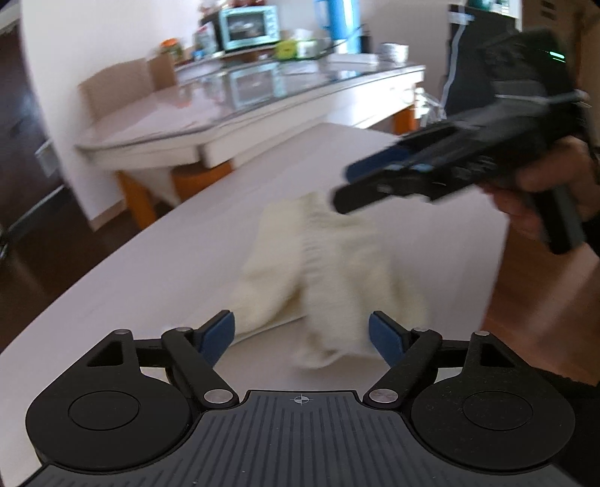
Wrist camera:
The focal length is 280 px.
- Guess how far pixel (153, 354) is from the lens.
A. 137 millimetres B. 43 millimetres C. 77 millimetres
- C
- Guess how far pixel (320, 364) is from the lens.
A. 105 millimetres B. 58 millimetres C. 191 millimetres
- C
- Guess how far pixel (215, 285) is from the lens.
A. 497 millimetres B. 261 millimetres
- B
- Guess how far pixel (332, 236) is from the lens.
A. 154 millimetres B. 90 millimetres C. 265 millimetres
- C
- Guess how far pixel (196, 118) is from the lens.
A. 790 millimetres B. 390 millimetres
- B
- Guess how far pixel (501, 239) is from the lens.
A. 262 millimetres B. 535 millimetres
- A
